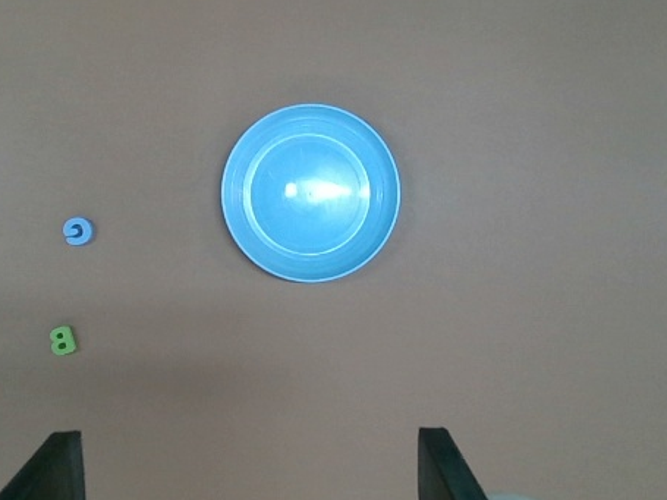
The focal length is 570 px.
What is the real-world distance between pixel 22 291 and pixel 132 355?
0.147 metres

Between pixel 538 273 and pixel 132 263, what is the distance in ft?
1.542

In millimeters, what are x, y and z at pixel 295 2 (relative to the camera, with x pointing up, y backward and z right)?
(287, -645, -44)

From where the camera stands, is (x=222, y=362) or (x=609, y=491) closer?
(x=222, y=362)

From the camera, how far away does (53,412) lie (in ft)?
2.081

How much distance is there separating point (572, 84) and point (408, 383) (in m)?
0.397

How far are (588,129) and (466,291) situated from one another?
9.30 inches

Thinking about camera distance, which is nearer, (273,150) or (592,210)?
(273,150)

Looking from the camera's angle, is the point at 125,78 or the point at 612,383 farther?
the point at 612,383

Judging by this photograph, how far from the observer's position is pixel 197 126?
63.9cm

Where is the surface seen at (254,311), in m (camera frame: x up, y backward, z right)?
(-0.071, -0.651, -0.092)

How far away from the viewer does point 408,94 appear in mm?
660

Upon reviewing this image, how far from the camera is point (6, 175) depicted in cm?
62.1

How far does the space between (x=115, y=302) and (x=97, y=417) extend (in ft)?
0.440

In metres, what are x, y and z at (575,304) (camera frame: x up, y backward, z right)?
(-0.063, -0.684, 0.280)

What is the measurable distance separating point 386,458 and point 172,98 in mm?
483

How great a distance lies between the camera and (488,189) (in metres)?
0.671

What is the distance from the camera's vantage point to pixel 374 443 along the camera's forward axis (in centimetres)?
66.8

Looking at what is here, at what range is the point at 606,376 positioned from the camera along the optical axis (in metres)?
0.689

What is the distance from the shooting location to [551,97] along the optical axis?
0.675m

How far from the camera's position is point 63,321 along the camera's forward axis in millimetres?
632
